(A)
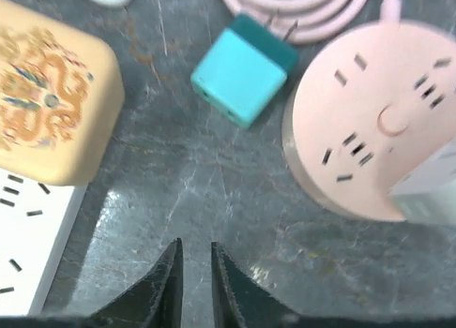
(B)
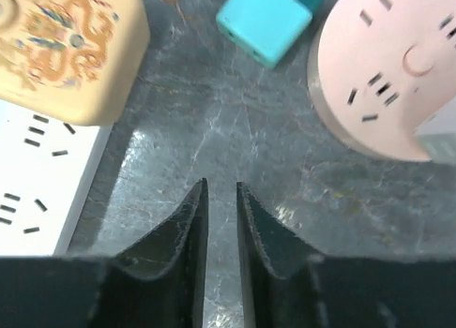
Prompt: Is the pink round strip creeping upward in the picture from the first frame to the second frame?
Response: yes

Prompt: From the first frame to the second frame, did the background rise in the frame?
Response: yes

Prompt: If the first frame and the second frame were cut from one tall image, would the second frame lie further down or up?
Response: down

